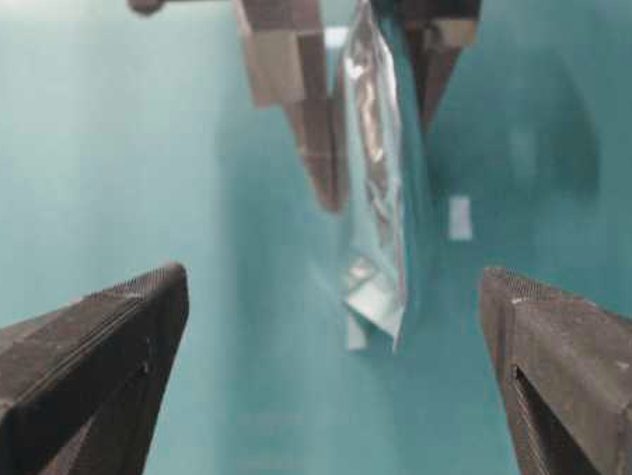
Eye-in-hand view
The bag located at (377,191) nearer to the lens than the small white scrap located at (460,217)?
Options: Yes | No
Yes
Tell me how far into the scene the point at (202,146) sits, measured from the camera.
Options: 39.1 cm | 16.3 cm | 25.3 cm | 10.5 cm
39.1 cm
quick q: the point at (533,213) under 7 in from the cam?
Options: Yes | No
No
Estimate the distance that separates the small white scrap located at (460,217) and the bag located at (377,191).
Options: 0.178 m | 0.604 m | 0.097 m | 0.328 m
0.178 m
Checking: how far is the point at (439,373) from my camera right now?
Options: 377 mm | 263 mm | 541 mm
377 mm
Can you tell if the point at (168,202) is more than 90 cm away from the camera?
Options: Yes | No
No
